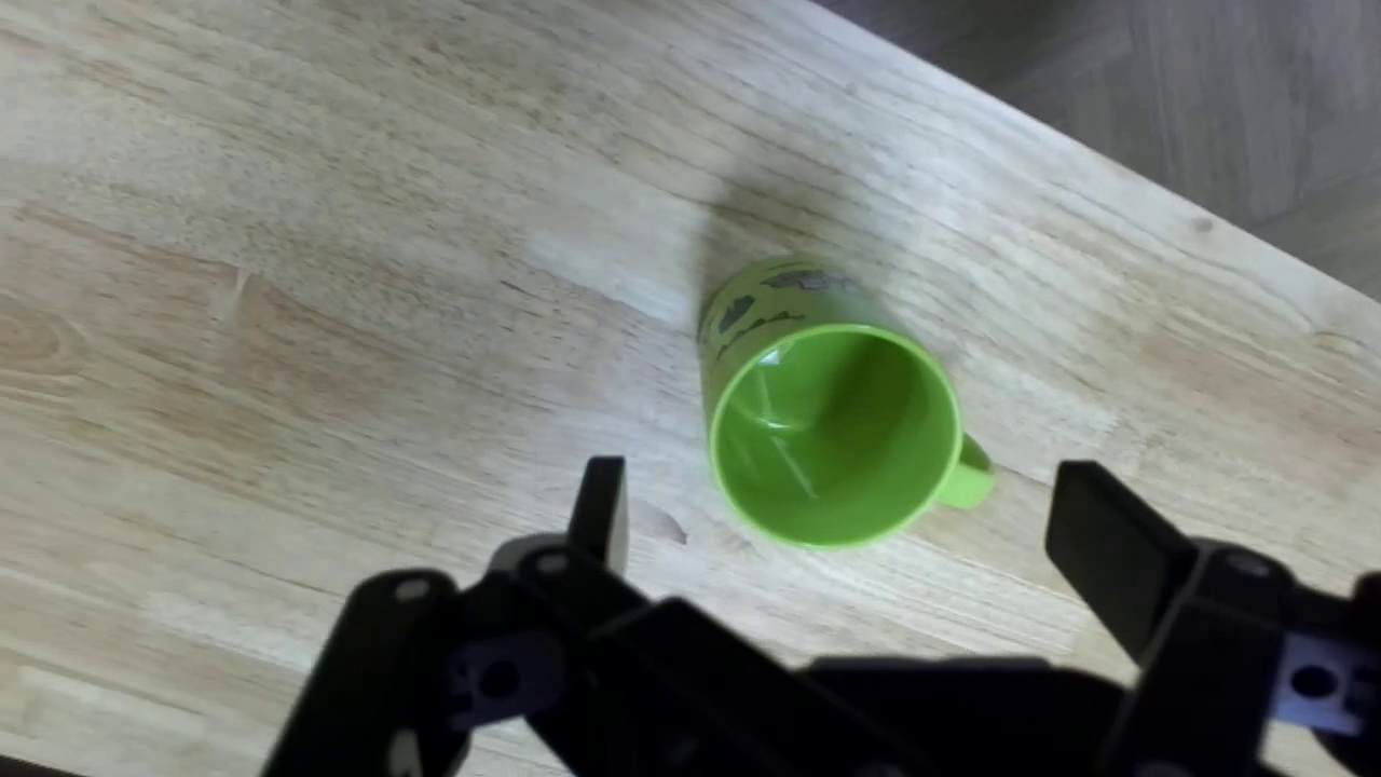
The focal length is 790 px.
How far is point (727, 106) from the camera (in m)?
0.311
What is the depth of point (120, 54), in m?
0.296
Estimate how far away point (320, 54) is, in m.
0.298
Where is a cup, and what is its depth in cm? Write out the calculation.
Location: (842, 446)
Endpoints: (750, 266), (886, 534)
Span in the image = √((886 - 750)² + (534 - 266)²) = 301 px
Real span ≈ 11.6 cm
Depth = focal length · real span / span in the image = 790 · 11.6 / 301 = 30.4 cm
